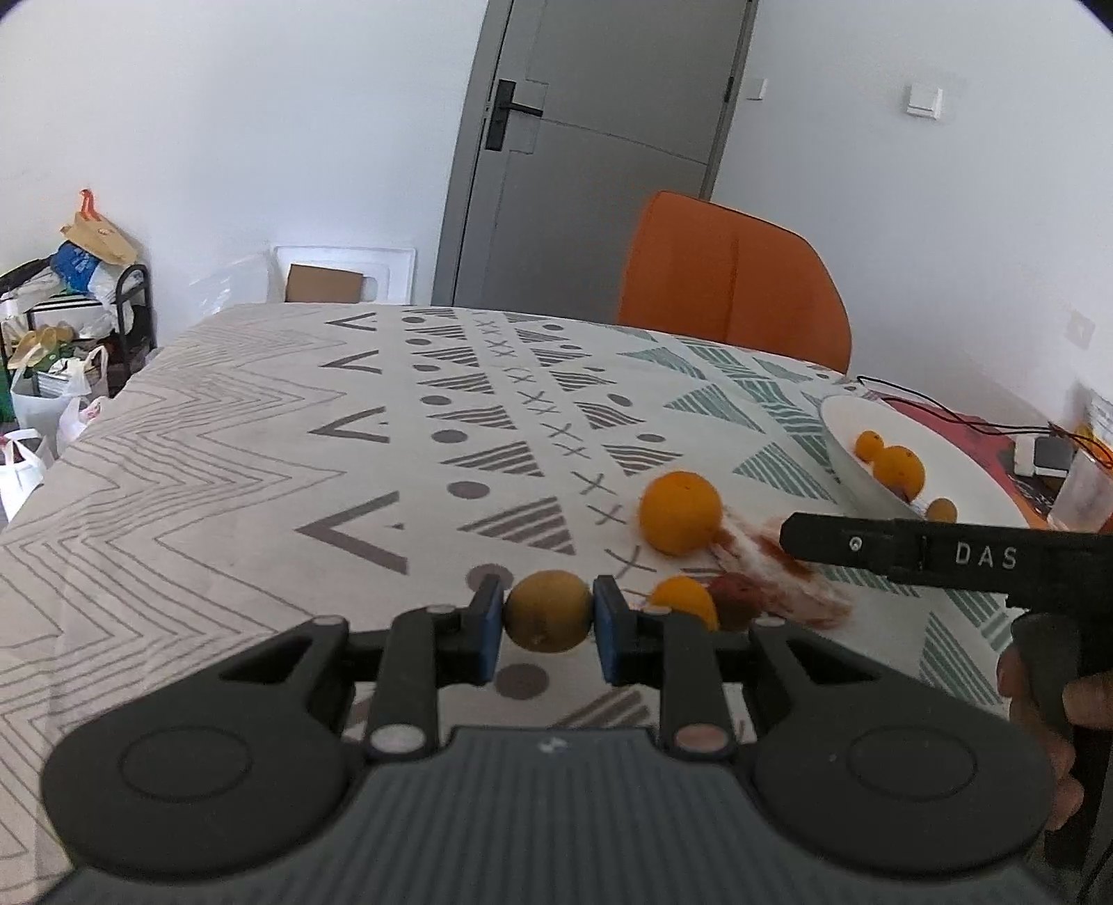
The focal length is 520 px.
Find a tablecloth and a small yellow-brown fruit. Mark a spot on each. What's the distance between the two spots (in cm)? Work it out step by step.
Tablecloth: pixel (208, 487), depth ≈ 19.3 cm
Small yellow-brown fruit: pixel (549, 611), depth ≈ 13.0 cm
Gap across the image ≈ 15.4 cm
Depth gap = 19.3 - 13.0 = 6.3 cm
Total distance = sqrt(gap across the image^2 + depth gap^2) = sqrt(15.4^2 + 6.3^2) = 16.6 cm
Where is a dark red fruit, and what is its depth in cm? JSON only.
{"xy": [739, 600], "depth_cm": 19.0}
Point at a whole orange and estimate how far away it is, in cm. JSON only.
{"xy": [680, 512], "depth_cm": 21.8}
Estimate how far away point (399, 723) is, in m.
0.06
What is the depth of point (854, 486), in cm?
28.4
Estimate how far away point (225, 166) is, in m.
1.14
